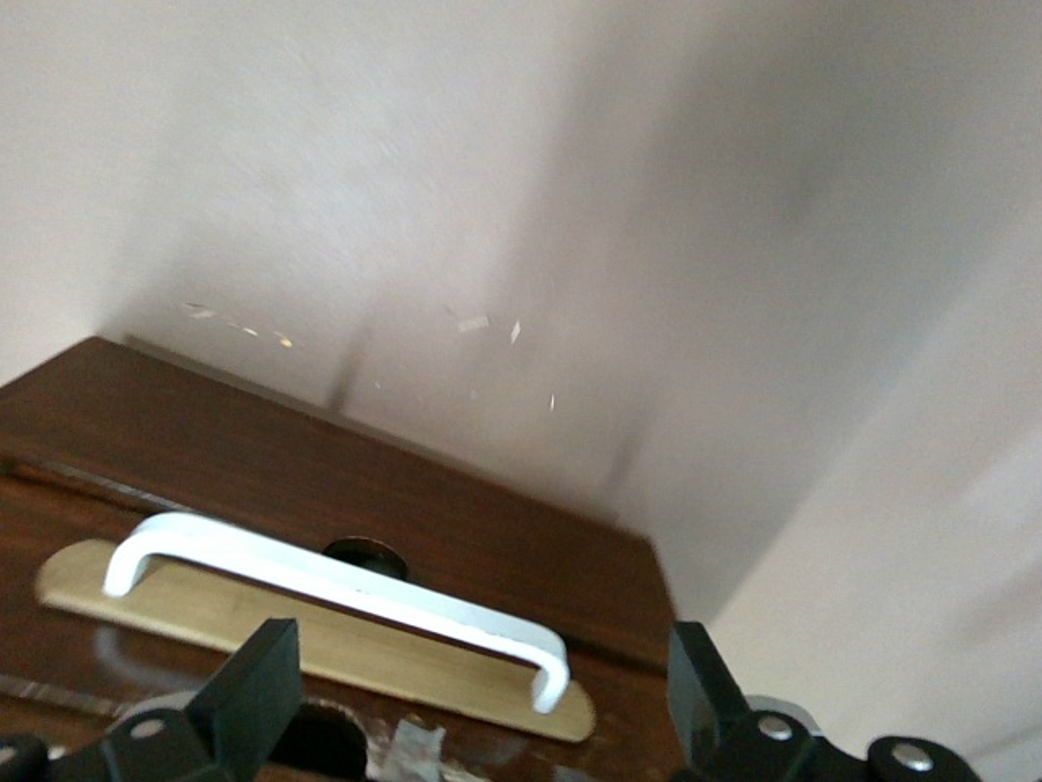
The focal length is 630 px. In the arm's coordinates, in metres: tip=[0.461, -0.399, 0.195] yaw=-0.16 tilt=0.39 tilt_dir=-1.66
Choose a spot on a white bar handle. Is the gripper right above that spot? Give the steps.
White bar handle: pixel (215, 544)
Spot straight below the gripper: (493, 342)
Gap right in the picture: about -0.089 m
Gap up in the picture: about -0.004 m
Picture right, in the arm's axes = (cos(yaw), sin(yaw)) = (cos(-0.16), sin(-0.16)) = (0.987, -0.159)
Picture up, in the arm's axes = (-sin(yaw), cos(yaw)) = (0.159, 0.987)
Move = gap right * picture right + gap up * picture up = -0.089 * (0.987, -0.159) + (-0.004) * (0.159, 0.987) = (-0.088, 0.010) m
Goal = tip + move = (0.461, -0.399) + (-0.088, 0.010) = (0.373, -0.389) m
Length of the move = sqrt((-0.088)^2 + 0.010^2) = 0.089 m
Lined up (within 0.02 m)? 0.089 >= 0.02, so no
